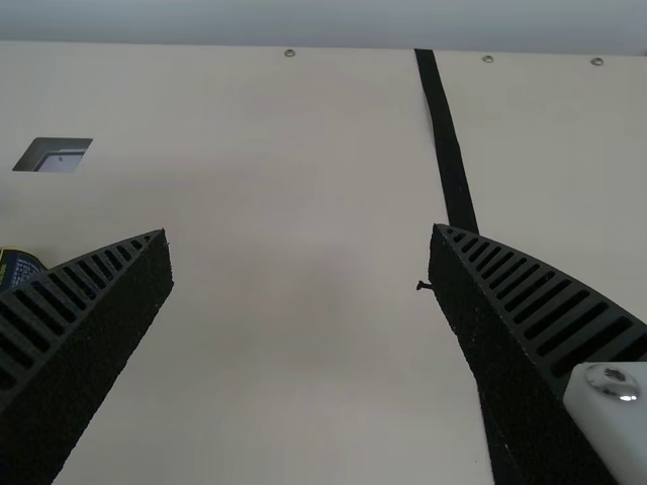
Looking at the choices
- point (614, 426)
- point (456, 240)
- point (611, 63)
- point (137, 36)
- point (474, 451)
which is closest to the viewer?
point (614, 426)

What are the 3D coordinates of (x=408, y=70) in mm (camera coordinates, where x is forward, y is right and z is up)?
(489, 105, 213)

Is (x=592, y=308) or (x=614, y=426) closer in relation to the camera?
(x=614, y=426)

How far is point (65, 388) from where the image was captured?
0.074m

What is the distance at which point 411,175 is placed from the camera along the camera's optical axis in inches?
14.99

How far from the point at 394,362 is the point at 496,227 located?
0.512 feet

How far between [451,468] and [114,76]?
533 millimetres

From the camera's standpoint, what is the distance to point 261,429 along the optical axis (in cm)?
24.8

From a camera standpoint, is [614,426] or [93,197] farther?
[93,197]

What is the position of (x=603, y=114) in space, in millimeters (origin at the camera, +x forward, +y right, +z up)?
(441, 313, 143)

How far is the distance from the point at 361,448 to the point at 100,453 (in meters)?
0.159

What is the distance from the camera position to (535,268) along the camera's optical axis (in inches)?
3.54

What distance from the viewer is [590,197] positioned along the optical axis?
0.366 m

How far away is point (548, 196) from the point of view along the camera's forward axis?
1.203 feet

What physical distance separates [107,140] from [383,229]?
11.78 inches

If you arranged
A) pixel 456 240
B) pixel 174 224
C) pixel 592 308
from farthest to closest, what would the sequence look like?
pixel 174 224 > pixel 456 240 > pixel 592 308

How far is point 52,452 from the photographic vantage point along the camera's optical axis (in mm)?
71

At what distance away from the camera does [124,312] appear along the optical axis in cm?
9.7

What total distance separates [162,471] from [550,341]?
0.243m

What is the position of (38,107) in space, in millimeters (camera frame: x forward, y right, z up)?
(442, -321, 151)

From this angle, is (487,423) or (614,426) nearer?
(614,426)

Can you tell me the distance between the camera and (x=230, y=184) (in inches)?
14.68

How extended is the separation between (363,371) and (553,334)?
21.0cm
